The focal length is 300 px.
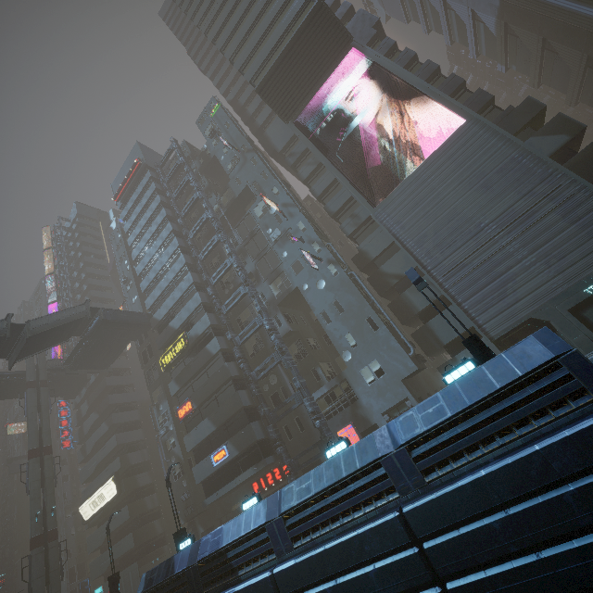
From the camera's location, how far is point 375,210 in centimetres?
2323

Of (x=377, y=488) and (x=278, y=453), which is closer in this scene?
(x=377, y=488)

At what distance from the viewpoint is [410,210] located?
21656 millimetres

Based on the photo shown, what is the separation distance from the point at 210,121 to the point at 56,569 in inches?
2158

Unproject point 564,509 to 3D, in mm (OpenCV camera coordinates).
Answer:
(6326, 5015, 6992)

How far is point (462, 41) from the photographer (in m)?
49.8

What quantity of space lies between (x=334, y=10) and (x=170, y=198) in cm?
3008

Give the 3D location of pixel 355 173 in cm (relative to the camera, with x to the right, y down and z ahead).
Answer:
(915, -1910, 4612)

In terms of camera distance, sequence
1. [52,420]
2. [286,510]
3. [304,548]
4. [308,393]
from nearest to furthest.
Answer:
[304,548]
[286,510]
[308,393]
[52,420]

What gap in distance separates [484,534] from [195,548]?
45.6ft

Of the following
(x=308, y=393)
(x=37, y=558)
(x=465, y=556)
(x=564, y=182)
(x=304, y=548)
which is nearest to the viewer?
(x=465, y=556)

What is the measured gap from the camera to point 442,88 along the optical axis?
24.8m

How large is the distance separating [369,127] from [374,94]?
4.83m

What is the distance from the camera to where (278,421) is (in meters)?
25.1

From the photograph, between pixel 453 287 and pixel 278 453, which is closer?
pixel 453 287

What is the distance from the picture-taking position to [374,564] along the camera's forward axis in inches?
362

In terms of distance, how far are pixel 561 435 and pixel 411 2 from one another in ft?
241

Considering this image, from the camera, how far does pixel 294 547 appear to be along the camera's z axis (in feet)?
36.8

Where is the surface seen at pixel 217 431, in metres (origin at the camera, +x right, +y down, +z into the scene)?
(-7.40, 12.60, 27.70)

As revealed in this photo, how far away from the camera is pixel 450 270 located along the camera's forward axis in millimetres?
19547

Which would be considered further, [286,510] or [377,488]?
[286,510]

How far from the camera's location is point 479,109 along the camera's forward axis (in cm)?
2284

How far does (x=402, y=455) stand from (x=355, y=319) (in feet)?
49.9
